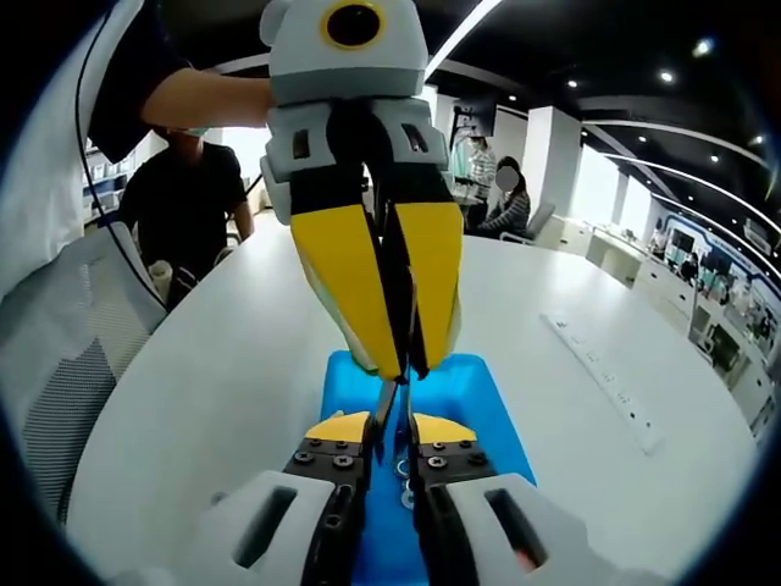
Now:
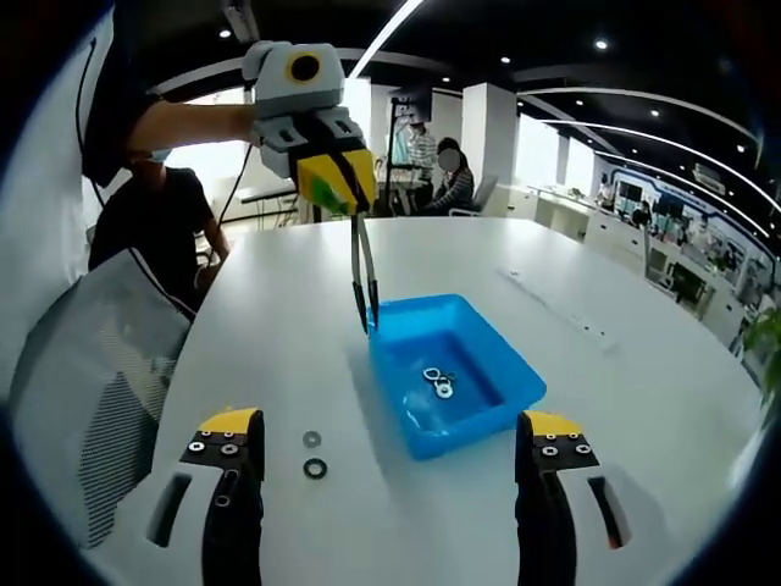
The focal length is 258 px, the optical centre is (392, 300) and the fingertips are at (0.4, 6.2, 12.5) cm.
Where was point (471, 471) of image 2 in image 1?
out of view
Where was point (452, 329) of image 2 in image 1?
[458, 399]
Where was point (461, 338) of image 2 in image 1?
[466, 413]
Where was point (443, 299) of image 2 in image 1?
[459, 361]
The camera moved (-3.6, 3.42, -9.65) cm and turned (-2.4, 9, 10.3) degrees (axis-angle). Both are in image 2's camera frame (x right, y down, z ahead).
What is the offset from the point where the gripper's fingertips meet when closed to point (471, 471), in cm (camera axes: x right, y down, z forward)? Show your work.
In image 1: out of view, so can't triangulate
Depth by eye ≈ 16.8 cm
Right of the camera ≈ 6.4 cm
Down from the camera ≈ 13.9 cm
From the fingertips = (right, down, depth) − fingertips = (6.4, 13.9, 16.8) − (0.4, 6.2, 12.5) = (6.0, 7.7, 4.3) cm
If I closed now, would that point be between the fingertips? no
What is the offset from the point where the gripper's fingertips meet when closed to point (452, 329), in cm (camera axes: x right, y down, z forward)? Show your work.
In image 1: (458, 399)
Lens distortion: too large to triangulate
Depth by eye ≈ 32.1 cm
Right of the camera ≈ 7.6 cm
Down from the camera ≈ 3.7 cm
From the fingertips = (right, down, depth) − fingertips = (7.6, 3.7, 32.1) − (0.4, 6.2, 12.5) = (7.2, -2.5, 19.6) cm
If I closed now, would that point be between the fingertips? no
